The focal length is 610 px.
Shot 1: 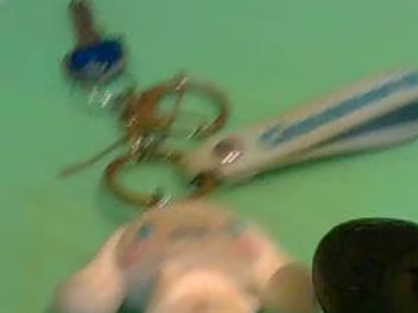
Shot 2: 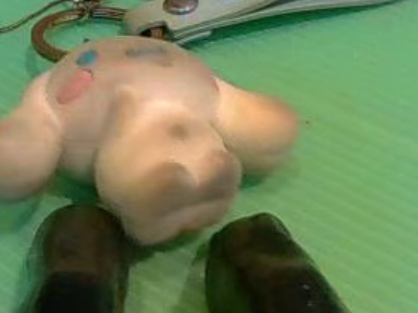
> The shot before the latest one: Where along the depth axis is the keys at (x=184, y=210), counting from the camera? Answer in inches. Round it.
5 inches
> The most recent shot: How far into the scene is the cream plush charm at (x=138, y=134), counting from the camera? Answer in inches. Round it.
4 inches
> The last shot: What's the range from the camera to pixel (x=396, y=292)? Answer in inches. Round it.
4 inches
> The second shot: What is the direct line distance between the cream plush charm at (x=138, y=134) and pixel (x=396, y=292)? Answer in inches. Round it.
2 inches
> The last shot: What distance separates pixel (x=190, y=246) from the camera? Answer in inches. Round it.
4 inches
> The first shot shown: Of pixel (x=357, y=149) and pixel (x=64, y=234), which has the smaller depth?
Pixel (x=64, y=234)
